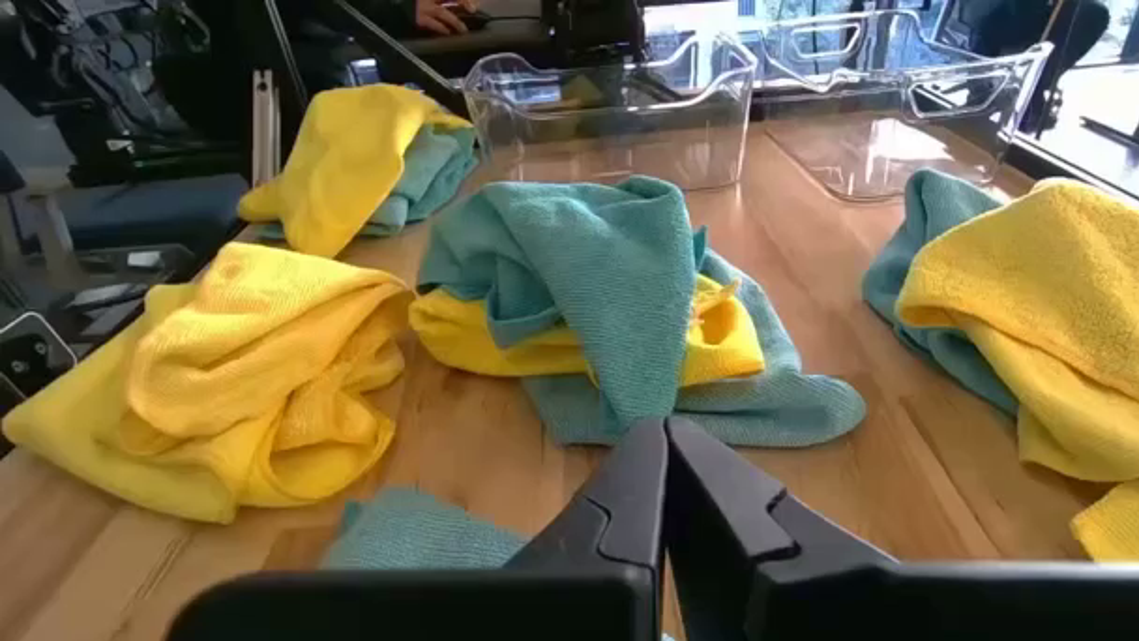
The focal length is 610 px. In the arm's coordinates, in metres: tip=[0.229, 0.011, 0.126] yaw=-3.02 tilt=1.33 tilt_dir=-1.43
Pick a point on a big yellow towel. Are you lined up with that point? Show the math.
Big yellow towel: pixel (722, 355)
Going straight down, the gripper lands: below the picture
Error right in the picture ≈ 0.031 m
Error up in the picture ≈ 0.148 m
Picture right, in the arm's axes = (cos(yaw), sin(yaw)) = (cos(-3.02), sin(-3.02)) = (-0.993, -0.121)
Picture up, in the arm's axes = (-sin(yaw), cos(yaw)) = (0.121, -0.993)
Move = error right · picture right + error up · picture up = 0.031 · (-0.993, -0.121) + 0.148 · (0.121, -0.993) = (-0.013, -0.151) m
Target = tip + move = (0.229, 0.011) + (-0.013, -0.151) = (0.216, -0.140) m
Distance to move = √((-0.013)² + (-0.151)²) = 0.152 m
Lined up (within 0.02 m)? 0.152 ≥ 0.02, so no
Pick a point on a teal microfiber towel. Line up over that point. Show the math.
Teal microfiber towel: pixel (943, 199)
Going straight down, the gripper lands: below the picture
Error right in the picture ≈ 0.186 m
Error up in the picture ≈ 0.279 m
Picture right, in the arm's axes = (cos(yaw), sin(yaw)) = (cos(-3.02), sin(-3.02)) = (-0.993, -0.121)
Picture up, in the arm's axes = (-sin(yaw), cos(yaw)) = (0.121, -0.993)
Move = error right · picture right + error up · picture up = 0.186 · (-0.993, -0.121) + 0.279 · (0.121, -0.993) = (-0.151, -0.300) m
Target = tip + move = (0.229, 0.011) + (-0.151, -0.300) = (0.078, -0.289) m
Distance to move = √((-0.151)² + (-0.300)²) = 0.336 m
Lined up before moving (within 0.02 m)? 0.336 ≥ 0.02, so no
